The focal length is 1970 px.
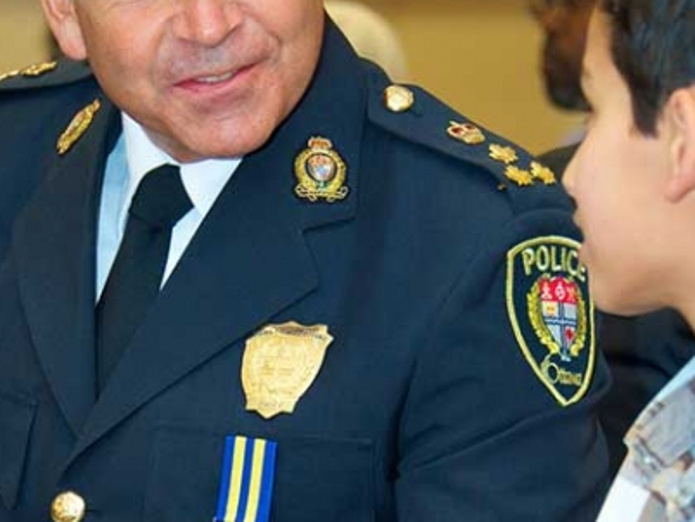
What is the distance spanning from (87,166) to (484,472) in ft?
1.56

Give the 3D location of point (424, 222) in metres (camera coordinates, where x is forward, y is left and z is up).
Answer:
(1.61, -0.06, 0.03)

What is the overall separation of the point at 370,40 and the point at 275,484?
139 centimetres

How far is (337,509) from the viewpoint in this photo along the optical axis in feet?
5.13

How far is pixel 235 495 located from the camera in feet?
5.15

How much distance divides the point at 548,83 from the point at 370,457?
235 cm

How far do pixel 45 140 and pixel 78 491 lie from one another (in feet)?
1.25

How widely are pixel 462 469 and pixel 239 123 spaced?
344mm

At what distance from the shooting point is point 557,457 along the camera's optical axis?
1.53 meters

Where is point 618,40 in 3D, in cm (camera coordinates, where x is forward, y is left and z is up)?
(135, -18, 15)

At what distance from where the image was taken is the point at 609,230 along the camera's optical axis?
137 cm

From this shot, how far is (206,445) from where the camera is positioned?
1.59 m

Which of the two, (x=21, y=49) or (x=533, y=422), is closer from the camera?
(x=533, y=422)

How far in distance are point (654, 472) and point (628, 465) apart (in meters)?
0.03

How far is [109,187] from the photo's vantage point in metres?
1.76

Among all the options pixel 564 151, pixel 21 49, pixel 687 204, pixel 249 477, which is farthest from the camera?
pixel 21 49

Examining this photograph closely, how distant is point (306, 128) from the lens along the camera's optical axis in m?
1.68

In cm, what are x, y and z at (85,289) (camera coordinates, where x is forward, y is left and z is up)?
(167, 22, -2)

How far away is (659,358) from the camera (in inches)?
76.8

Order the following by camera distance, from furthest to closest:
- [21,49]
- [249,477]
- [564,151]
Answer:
[21,49]
[564,151]
[249,477]

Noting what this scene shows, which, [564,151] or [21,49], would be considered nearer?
[564,151]

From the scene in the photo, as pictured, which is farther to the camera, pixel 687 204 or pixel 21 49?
pixel 21 49

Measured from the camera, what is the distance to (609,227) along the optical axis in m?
1.37
